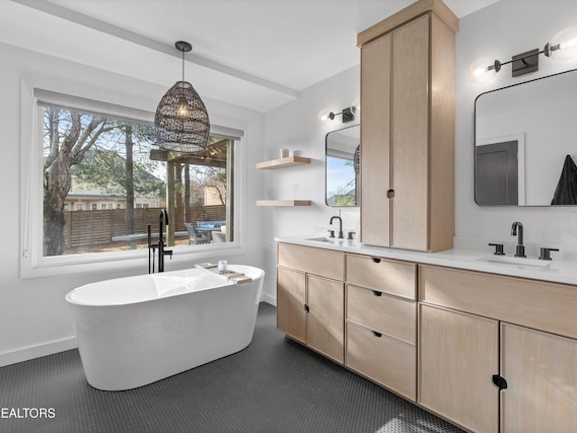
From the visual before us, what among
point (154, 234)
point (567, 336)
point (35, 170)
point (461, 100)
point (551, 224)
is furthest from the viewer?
point (154, 234)

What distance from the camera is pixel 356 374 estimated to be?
230 cm

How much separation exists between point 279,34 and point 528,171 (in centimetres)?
201

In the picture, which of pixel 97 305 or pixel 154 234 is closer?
pixel 97 305

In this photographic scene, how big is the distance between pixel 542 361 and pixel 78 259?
3.41 m

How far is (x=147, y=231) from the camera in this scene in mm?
3273

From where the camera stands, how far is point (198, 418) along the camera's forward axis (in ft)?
6.06

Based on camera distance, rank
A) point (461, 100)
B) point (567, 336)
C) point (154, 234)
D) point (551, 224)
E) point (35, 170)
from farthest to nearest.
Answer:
1. point (154, 234)
2. point (35, 170)
3. point (461, 100)
4. point (551, 224)
5. point (567, 336)

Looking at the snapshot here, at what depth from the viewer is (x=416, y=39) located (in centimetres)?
201

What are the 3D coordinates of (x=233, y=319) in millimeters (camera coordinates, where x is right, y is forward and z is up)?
(-466, 2603, -882)

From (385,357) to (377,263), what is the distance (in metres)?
0.62

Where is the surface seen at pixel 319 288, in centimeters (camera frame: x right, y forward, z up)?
(26, 249, -59)

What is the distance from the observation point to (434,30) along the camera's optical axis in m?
1.96

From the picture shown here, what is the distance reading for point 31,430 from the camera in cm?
174

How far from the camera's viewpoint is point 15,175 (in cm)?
246

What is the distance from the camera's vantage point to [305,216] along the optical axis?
3489mm

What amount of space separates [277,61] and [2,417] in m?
3.28

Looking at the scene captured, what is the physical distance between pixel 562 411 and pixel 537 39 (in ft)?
6.58

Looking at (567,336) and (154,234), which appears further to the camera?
(154,234)

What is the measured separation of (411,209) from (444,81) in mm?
897

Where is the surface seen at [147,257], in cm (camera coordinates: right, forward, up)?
(-147, 318, -42)

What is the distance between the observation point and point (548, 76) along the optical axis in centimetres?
179

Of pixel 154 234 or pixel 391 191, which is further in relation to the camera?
pixel 154 234
